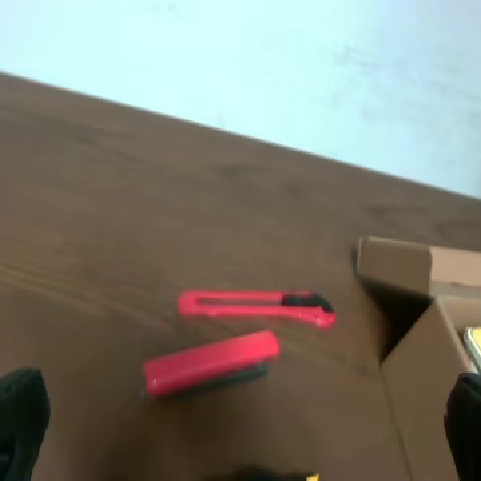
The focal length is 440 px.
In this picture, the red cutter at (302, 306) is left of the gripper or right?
right
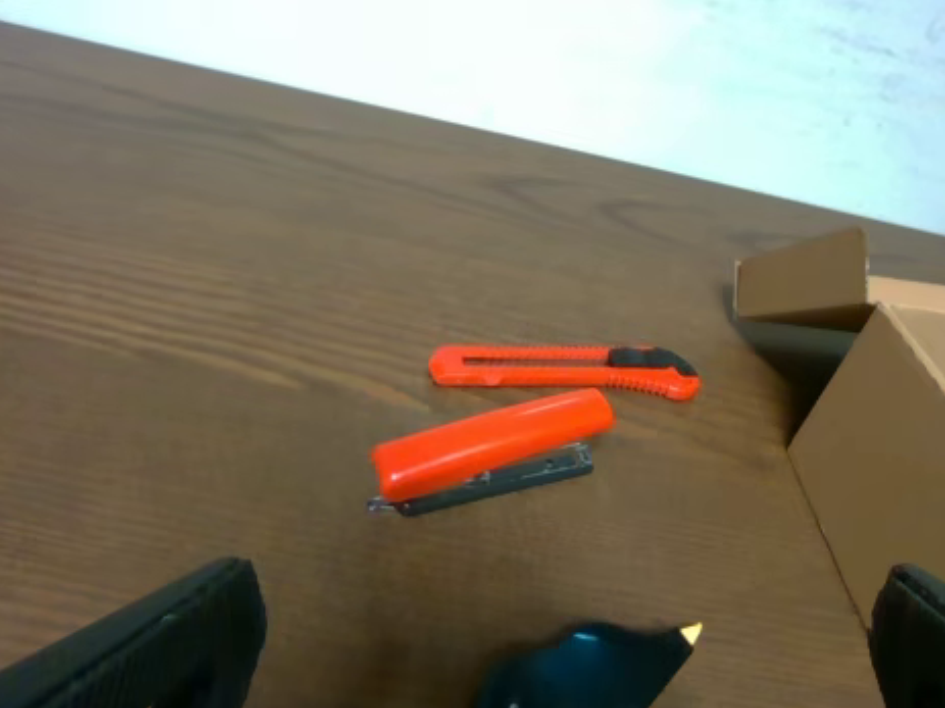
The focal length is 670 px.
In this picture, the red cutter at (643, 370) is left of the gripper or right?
right
